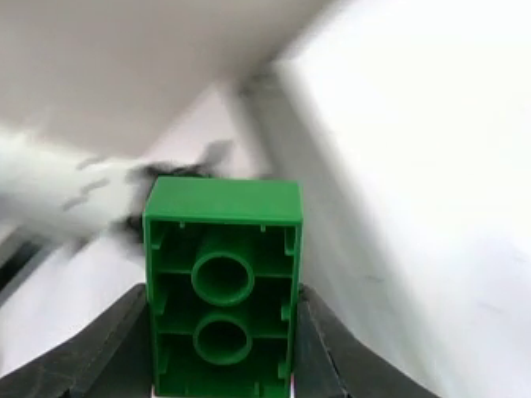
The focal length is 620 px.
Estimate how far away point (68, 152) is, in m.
0.508
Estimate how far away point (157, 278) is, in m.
0.130
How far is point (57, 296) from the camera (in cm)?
85.7
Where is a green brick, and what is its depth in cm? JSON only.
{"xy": [222, 236], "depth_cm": 12.7}
